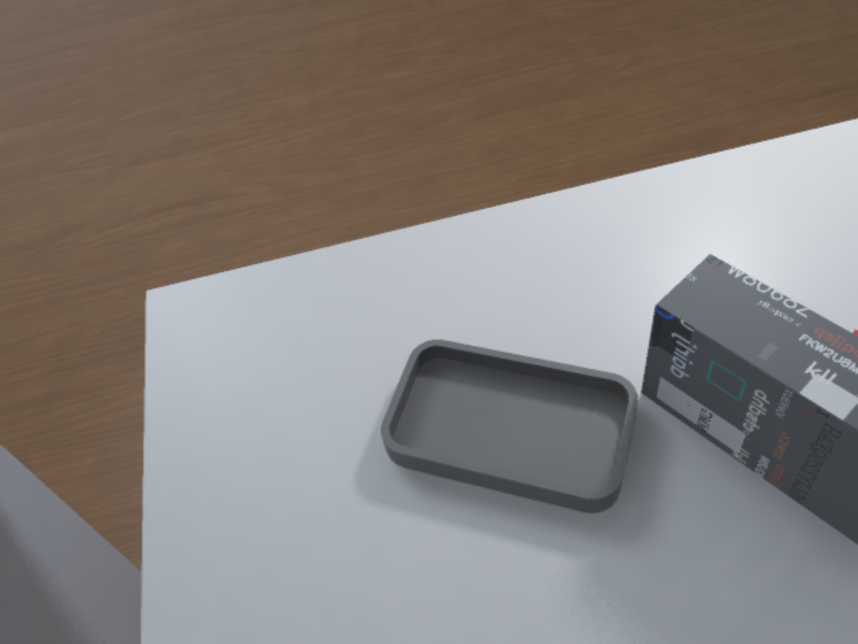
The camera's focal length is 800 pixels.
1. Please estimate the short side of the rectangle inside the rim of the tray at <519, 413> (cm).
8.9
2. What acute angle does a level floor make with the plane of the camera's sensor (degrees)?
38
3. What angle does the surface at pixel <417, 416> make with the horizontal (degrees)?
0
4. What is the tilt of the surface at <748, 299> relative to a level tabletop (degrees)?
0
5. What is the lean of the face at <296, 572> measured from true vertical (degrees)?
90
